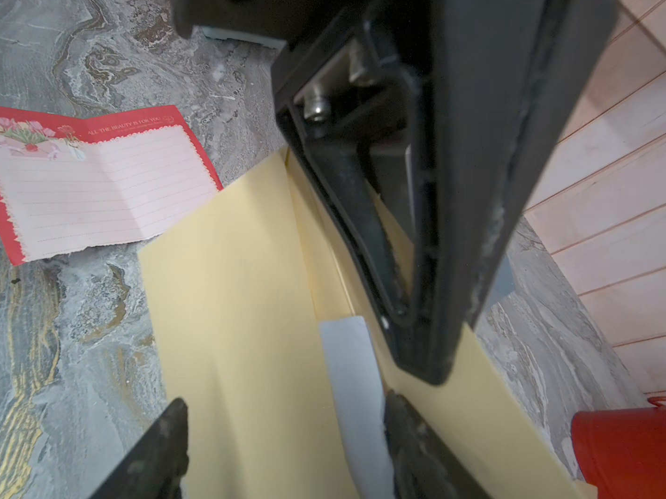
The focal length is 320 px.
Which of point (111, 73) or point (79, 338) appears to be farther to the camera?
point (111, 73)

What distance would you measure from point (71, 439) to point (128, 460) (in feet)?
0.52

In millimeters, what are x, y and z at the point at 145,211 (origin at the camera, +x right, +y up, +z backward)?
(-159, 30, -245)

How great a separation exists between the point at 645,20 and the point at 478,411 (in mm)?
624

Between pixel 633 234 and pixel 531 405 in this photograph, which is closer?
pixel 531 405

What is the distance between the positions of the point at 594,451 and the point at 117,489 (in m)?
0.47

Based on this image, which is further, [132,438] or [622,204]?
[622,204]

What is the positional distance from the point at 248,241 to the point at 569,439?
0.43 m

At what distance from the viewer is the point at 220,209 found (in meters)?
0.13

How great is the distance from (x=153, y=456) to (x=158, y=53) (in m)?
0.39

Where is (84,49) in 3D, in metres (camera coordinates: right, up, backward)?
(-0.250, 0.187, -0.278)

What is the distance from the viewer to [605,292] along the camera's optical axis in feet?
1.78

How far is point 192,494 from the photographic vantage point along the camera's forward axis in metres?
0.12

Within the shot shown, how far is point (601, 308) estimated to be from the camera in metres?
0.55

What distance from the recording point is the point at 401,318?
0.08 meters

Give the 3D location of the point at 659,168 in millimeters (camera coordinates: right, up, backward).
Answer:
(431, 102, -481)

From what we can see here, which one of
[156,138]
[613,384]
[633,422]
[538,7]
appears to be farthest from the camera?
[613,384]

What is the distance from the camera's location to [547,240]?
583 mm

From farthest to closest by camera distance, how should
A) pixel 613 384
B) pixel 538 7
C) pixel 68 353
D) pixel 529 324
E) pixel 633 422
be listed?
pixel 613 384 > pixel 529 324 > pixel 633 422 > pixel 68 353 > pixel 538 7

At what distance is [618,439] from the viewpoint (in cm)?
36.5

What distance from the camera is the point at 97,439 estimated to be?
174mm

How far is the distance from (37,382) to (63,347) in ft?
0.07

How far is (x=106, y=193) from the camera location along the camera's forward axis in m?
0.23
